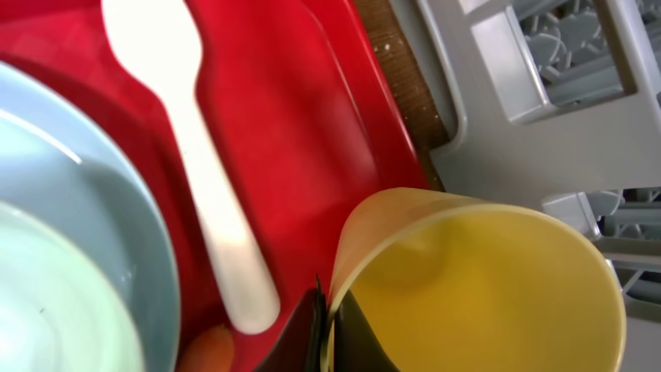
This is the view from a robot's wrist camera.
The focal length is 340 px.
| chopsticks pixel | not in frame |
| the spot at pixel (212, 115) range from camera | 14.6 cm |
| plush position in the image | not found |
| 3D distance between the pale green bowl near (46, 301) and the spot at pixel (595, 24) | 32.7 cm |
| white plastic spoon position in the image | (208, 186) |
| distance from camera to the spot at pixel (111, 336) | 12.4 cm |
